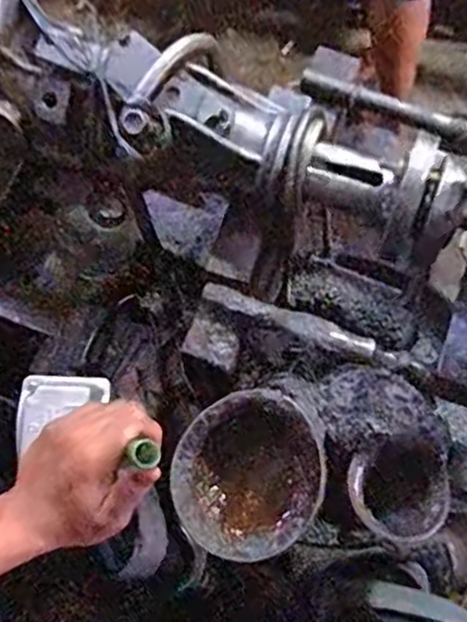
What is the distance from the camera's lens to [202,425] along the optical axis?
19.23 inches

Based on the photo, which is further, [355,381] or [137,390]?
[137,390]

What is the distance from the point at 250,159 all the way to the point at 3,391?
13.62 inches

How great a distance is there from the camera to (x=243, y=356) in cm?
49.2

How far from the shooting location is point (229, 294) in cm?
50.2

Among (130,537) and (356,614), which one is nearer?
(356,614)

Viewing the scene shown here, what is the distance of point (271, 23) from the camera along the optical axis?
155.5 cm

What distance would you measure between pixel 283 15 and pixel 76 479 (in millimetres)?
1337

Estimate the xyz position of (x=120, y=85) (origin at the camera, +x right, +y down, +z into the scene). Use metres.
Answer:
(-0.074, -0.145, 0.478)

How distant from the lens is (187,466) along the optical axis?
1.615ft

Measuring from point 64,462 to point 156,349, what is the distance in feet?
0.494

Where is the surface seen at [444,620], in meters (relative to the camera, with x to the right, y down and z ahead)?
(0.234, 0.342, 0.650)

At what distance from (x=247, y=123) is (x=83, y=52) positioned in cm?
11.7

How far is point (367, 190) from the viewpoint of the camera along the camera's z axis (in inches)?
19.05

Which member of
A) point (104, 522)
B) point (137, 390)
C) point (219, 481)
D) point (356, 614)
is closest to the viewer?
point (104, 522)

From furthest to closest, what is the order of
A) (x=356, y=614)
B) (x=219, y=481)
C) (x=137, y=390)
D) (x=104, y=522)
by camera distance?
(x=356, y=614) → (x=137, y=390) → (x=219, y=481) → (x=104, y=522)

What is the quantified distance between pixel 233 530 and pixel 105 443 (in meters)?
0.126

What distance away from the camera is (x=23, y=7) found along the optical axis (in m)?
0.491

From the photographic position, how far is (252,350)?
49.1cm

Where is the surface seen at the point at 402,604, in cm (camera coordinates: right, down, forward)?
(19.2, 33.4, 67.4)

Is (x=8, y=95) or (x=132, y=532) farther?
(x=132, y=532)

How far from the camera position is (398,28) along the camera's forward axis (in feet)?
4.061

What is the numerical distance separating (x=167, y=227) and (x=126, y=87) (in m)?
0.214
